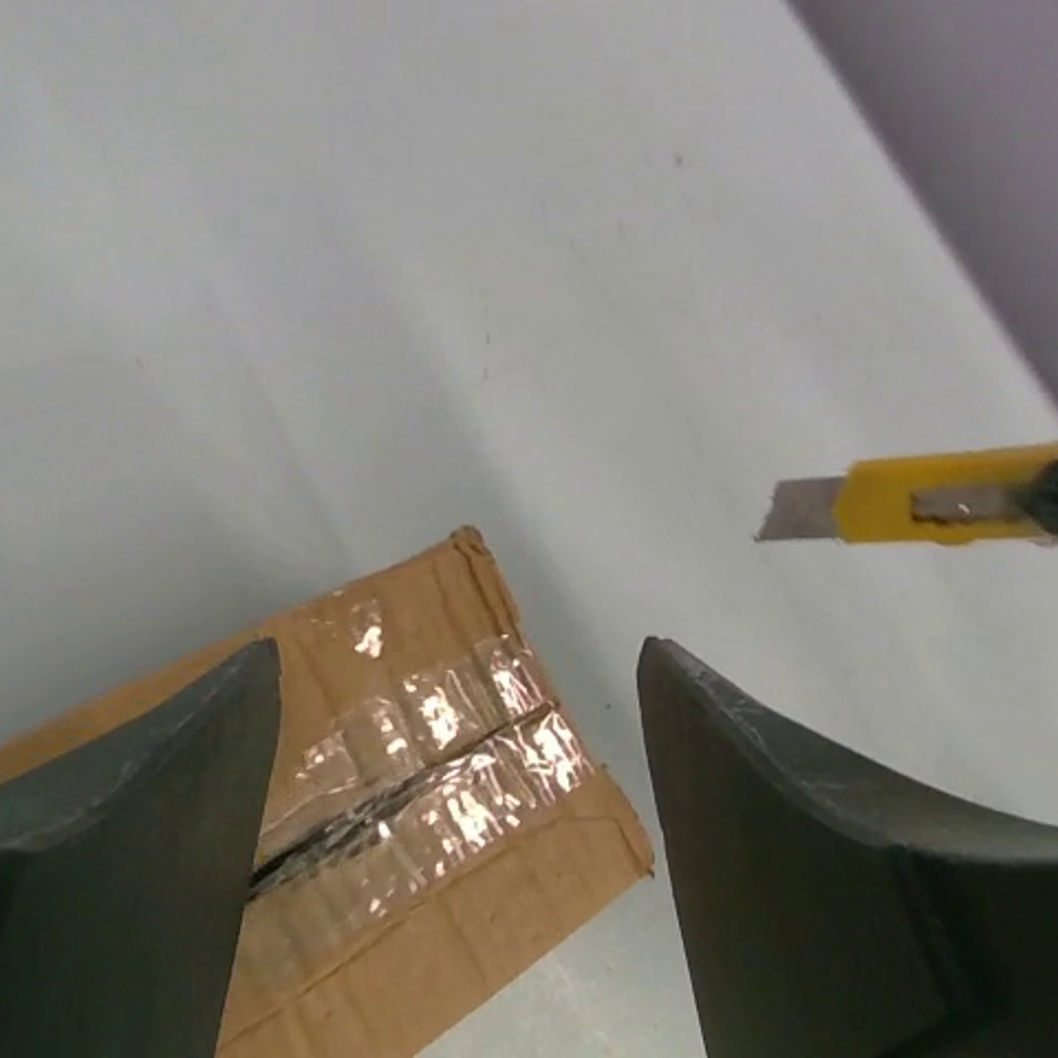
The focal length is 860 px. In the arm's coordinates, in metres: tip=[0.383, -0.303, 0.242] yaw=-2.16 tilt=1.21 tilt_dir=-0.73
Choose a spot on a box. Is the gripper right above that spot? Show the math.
Box: pixel (444, 836)
Spot straight below the gripper: (344, 700)
Gap right in the picture ≈ 0.028 m
Gap up in the picture ≈ -0.035 m
Picture right, in the arm's axes = (cos(yaw), sin(yaw)) = (cos(-2.16), sin(-2.16)) = (-0.556, -0.831)
Picture up, in the arm's axes = (-sin(yaw), cos(yaw)) = (0.831, -0.556)
Move = gap right × picture right + gap up × picture up = 0.028 × (-0.556, -0.831) + (-0.035) × (0.831, -0.556) = (-0.045, -0.004) m
Target = tip + move = (0.383, -0.303) + (-0.045, -0.004) = (0.338, -0.307) m
Distance to move = √((-0.045)² + (-0.004)²) = 0.045 m
Lined up (within 0.02 m)? 0.045 ≥ 0.02, so no
